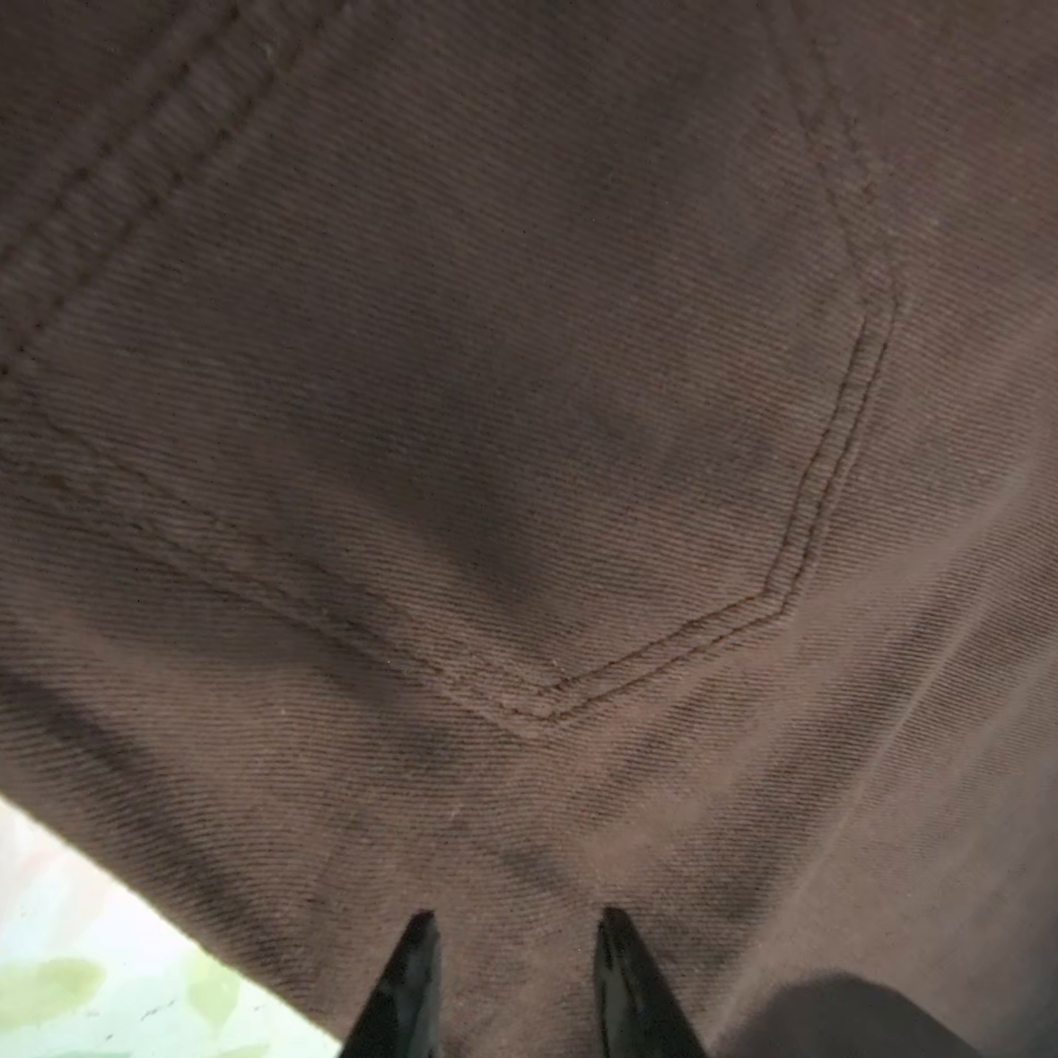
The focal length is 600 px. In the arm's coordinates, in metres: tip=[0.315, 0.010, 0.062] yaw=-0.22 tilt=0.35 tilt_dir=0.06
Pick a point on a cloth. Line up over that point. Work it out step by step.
Cloth: at (516, 420)
Going straight down, the gripper lands at: (461, 780)
Error right in the image ≈ 0.013 m
Error up in the image ≈ 0.066 m
Image right, in the arm's axes = (cos(yaw), sin(yaw)) = (cos(-0.22), sin(-0.22)) = (0.976, -0.218)
Image up, in the arm's axes = (-sin(yaw), cos(yaw)) = (0.218, 0.976)
Move = error right × image right + error up × image up = 0.013 × (0.976, -0.218) + 0.066 × (0.218, 0.976) = (0.027, 0.062) m
Goal = tip + move = (0.315, 0.010) + (0.027, 0.062) = (0.342, 0.072) m
Length of the move = √(0.027² + 0.062²) = 0.068 m
Lined up to begin with (within 0.02 m)? 0.068 ≥ 0.02, so no
